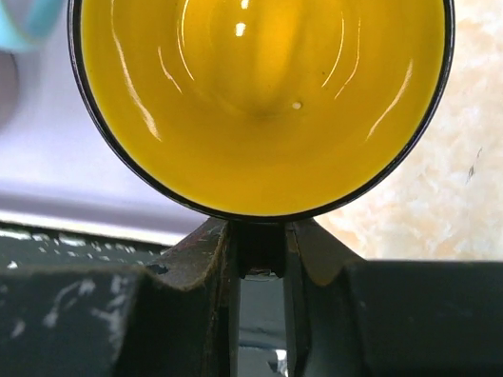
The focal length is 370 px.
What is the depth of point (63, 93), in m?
0.208
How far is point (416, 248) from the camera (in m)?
0.265
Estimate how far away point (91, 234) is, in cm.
23.0
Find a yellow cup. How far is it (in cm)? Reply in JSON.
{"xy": [261, 64], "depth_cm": 12.8}
